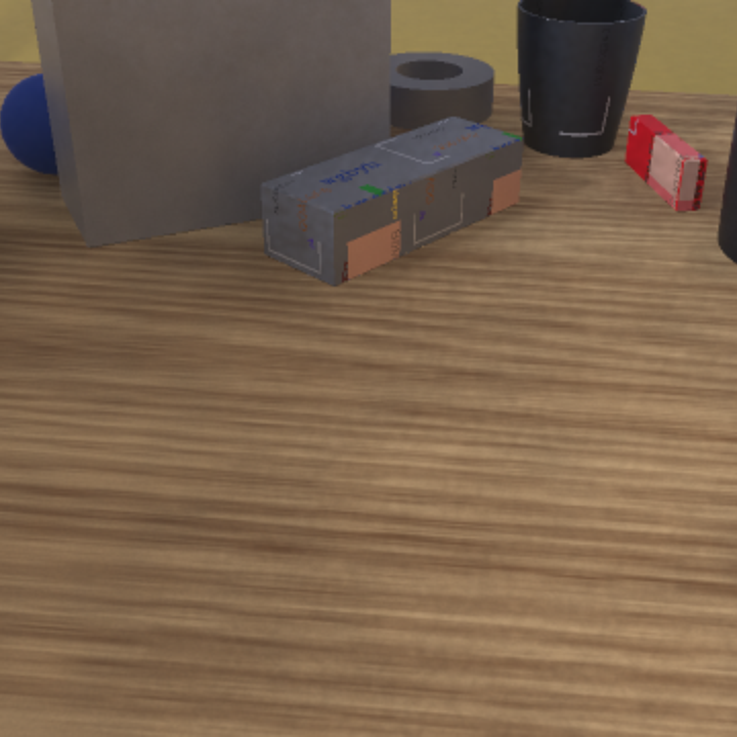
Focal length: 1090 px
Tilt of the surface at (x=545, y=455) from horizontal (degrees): 0
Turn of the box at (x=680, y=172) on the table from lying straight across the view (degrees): 80
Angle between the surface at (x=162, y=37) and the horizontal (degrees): 90
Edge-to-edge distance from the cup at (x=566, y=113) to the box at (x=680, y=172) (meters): 0.010
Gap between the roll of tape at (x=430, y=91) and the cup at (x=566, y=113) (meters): 0.021
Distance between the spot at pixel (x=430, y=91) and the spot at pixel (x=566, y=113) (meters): 0.066
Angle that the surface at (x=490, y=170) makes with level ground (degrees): 90
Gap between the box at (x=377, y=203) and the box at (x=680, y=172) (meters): 0.059
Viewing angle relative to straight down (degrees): 58
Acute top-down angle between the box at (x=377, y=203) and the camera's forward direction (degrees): 44
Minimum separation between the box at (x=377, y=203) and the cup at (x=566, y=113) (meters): 0.048
